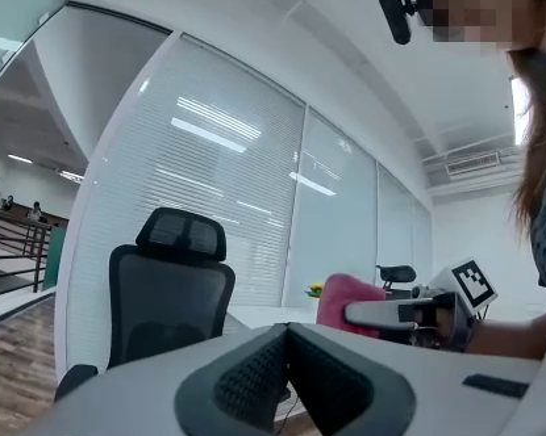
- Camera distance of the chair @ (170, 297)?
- ~722 mm.
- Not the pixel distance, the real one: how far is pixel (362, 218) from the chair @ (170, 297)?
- ~1611 mm.
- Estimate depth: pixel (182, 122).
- ~966 mm.
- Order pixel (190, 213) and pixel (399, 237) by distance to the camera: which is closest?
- Pixel (190, 213).
